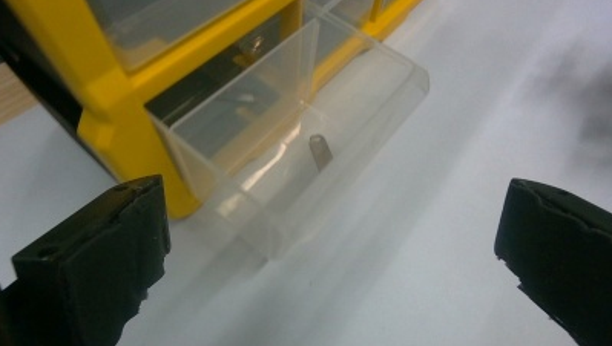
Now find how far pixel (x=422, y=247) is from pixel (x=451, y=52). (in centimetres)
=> 21.7
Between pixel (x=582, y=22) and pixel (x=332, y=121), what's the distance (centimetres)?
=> 34.5
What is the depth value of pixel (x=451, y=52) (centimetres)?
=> 34.5
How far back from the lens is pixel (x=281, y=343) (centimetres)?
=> 20.1
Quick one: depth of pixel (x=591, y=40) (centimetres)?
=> 37.1
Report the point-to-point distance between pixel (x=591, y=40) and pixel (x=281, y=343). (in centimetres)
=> 44.8
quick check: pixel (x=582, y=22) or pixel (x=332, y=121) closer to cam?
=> pixel (x=332, y=121)
